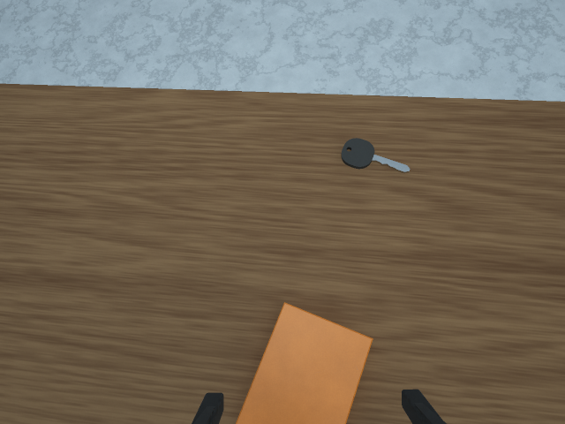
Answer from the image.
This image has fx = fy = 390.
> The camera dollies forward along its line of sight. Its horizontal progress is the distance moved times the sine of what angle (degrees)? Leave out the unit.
22
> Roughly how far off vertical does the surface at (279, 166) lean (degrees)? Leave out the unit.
90
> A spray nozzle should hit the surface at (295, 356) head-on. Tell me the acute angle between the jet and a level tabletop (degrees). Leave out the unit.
90
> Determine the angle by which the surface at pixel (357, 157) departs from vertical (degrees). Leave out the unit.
90
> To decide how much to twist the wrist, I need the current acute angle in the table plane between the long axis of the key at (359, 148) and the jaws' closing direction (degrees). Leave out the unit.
25
